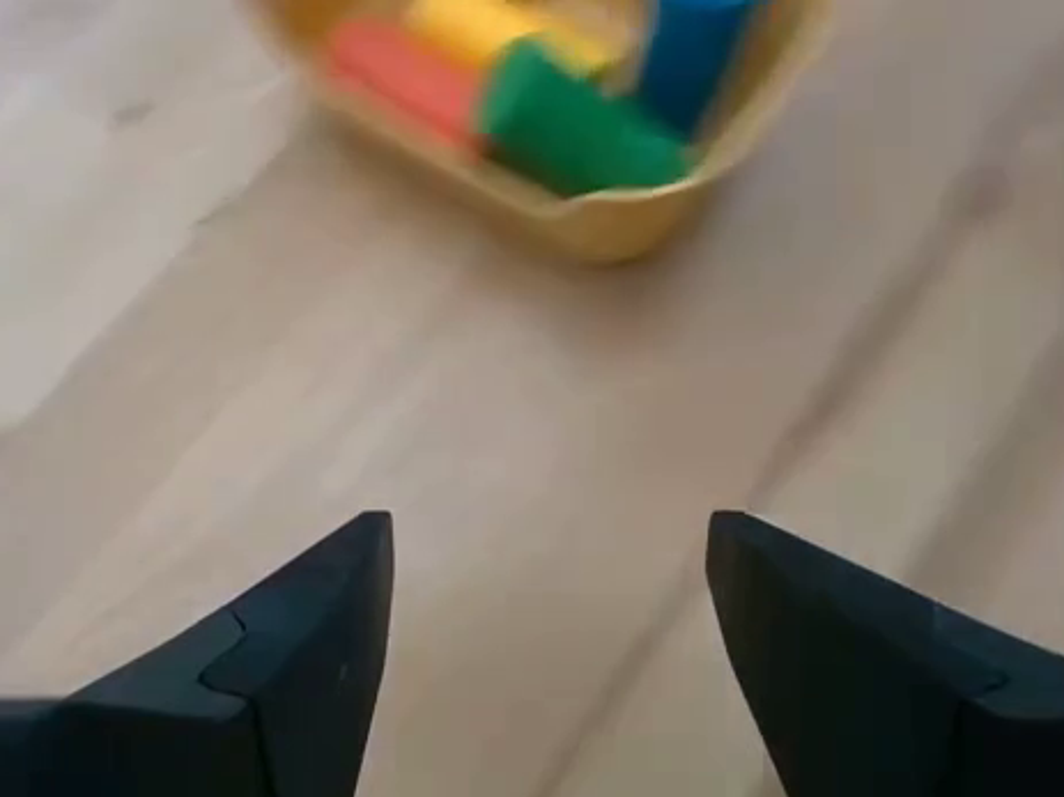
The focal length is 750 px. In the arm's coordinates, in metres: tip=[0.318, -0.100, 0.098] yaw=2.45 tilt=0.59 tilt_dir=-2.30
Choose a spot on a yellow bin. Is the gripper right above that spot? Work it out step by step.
Yellow bin: pixel (619, 212)
Going straight down, the gripper lands at: (503, 577)
Error right in the picture: about 0.027 m
Error up in the picture: about 0.087 m
Picture right, in the arm's axes = (cos(yaw), sin(yaw)) = (cos(2.45), sin(2.45)) = (-0.770, 0.638)
Picture up, in the arm's axes = (-sin(yaw), cos(yaw)) = (-0.638, -0.770)
Move = error right * picture right + error up * picture up = 0.027 * (-0.770, 0.638) + 0.087 * (-0.638, -0.770) = (-0.076, -0.050) m
New position = tip + move = (0.318, -0.100) + (-0.076, -0.050) = (0.242, -0.150) m
Distance to move = sqrt((-0.076)^2 + (-0.050)^2) = 0.091 m
Lined up (within 0.02 m)? 0.091 >= 0.02, so no
